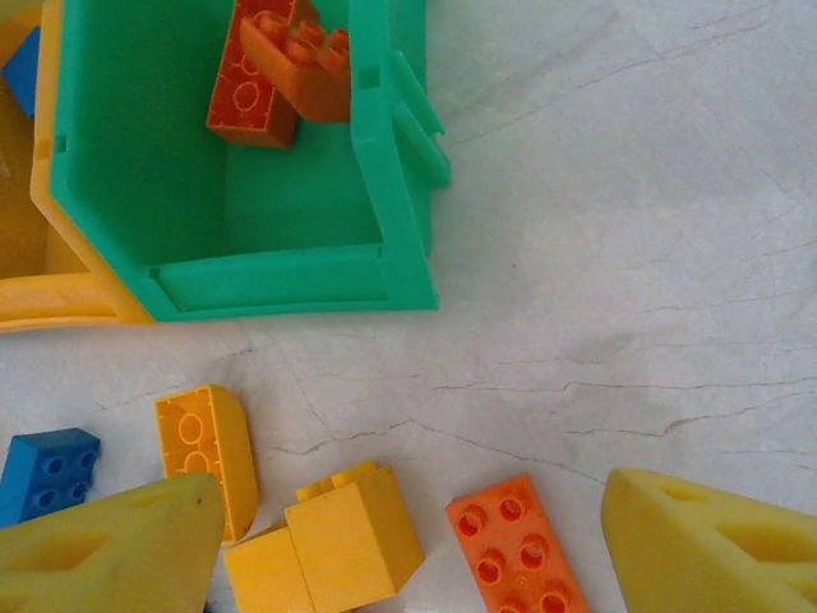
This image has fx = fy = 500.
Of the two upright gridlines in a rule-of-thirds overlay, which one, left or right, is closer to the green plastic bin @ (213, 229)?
left
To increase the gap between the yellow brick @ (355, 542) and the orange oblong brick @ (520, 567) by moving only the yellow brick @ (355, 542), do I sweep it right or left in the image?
left
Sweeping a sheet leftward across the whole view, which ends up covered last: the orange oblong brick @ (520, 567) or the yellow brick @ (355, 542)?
the yellow brick
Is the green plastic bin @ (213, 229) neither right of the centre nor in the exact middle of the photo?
yes
